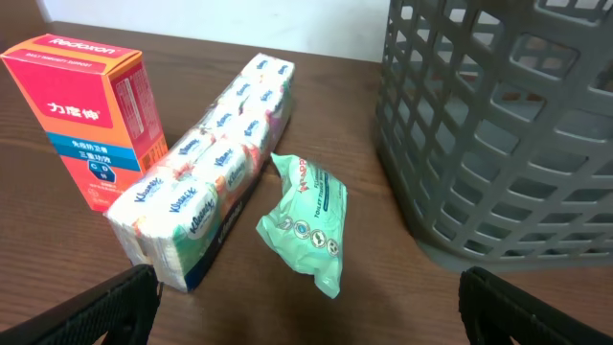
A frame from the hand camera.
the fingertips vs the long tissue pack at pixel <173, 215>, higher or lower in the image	Lower
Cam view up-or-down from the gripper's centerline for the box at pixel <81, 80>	Up
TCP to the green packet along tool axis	4.6 inches
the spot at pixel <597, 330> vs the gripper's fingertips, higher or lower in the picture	Lower
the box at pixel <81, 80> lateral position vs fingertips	Left by 5.4 inches
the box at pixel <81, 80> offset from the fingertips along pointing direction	4.7 inches
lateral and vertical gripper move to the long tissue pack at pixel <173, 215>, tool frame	Left by 3.4 inches; down by 1.6 inches
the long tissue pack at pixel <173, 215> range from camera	7.9 inches
